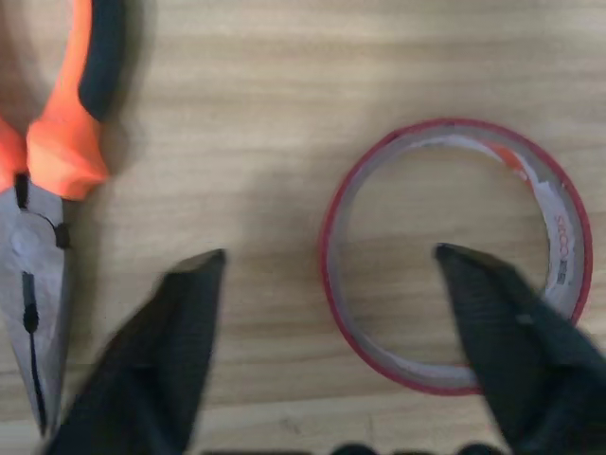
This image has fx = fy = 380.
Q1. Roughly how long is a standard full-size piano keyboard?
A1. A standard 88-key piano keyboard is about 1.2 metres long.

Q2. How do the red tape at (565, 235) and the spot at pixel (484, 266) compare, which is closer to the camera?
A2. The spot at pixel (484, 266)

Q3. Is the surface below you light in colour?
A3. Yes, it's a light wood-coloured surface.

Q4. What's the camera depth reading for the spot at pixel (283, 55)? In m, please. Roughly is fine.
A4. 0.13 m

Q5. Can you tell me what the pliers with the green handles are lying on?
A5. The handles are orange and black; they're on a wooden surface.

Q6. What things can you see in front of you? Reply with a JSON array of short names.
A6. ["pliers", "roll of tape", "wooden surface", "black gripper fingers"]

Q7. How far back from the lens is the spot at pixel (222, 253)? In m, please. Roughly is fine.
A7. 0.10 m

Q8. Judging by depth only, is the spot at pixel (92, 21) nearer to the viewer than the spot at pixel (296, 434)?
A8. Yep

